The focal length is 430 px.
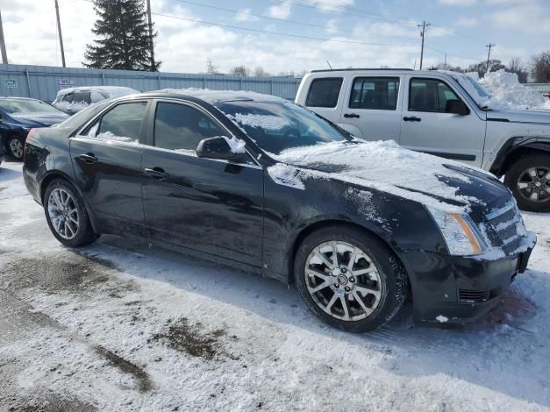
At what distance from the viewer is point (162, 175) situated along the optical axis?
11.9 ft

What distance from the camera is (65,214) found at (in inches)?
177

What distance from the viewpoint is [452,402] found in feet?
7.53

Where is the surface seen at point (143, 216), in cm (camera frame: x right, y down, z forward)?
(-116, 10, 383)

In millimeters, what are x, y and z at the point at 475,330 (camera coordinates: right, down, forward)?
(1357, 848, 2944)

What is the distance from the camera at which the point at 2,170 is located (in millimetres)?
9334

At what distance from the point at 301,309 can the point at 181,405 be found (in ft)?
4.08

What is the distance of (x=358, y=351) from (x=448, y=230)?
0.95 metres

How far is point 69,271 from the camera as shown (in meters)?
4.02

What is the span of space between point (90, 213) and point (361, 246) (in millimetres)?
2812

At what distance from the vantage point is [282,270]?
10.4 ft

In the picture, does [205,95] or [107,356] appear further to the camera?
[205,95]

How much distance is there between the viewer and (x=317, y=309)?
3.03 m

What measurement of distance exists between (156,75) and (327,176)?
2319 cm

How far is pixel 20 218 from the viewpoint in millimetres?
5755

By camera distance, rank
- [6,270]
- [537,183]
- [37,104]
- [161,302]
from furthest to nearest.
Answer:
[37,104] → [537,183] → [6,270] → [161,302]

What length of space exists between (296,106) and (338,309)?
2319mm

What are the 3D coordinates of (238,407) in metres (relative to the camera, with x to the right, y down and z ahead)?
(-0.19, 1.05, 2.27)

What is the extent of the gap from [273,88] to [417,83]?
23.2m

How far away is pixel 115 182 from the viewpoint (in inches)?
156

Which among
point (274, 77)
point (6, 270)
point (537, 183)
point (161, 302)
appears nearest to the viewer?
point (161, 302)

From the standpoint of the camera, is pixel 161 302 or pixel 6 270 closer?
pixel 161 302

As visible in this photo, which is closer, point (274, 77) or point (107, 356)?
point (107, 356)
